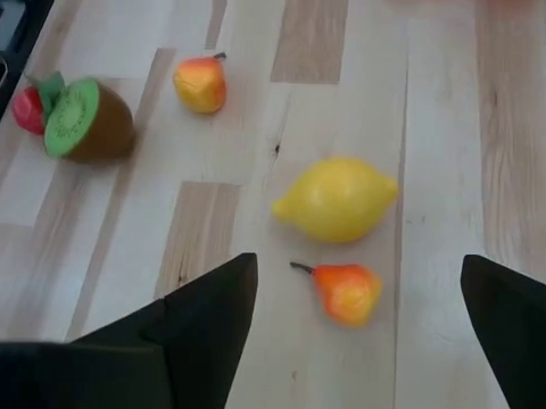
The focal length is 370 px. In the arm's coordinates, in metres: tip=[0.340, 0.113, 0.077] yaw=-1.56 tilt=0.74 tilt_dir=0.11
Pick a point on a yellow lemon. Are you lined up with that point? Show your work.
Yellow lemon: pixel (339, 198)
Spot straight below the gripper: (362, 299)
Error right in the picture ≈ -0.009 m
Error up in the picture ≈ 0.045 m
Picture right, in the arm's axes = (cos(yaw), sin(yaw)) = (cos(-1.56), sin(-1.56)) = (0.011, -1.000)
Picture up, in the arm's axes = (-sin(yaw), cos(yaw)) = (1.000, 0.011)
Move = error right × picture right + error up × picture up = -0.009 × (0.011, -1.000) + 0.045 × (1.000, 0.011) = (0.045, 0.009) m
Target = tip + move = (0.340, 0.113) + (0.045, 0.009) = (0.385, 0.122) m
Length of the move = √(0.045² + 0.009²) = 0.046 m
Lined up (within 0.02 m)? 0.046 ≥ 0.02, so no
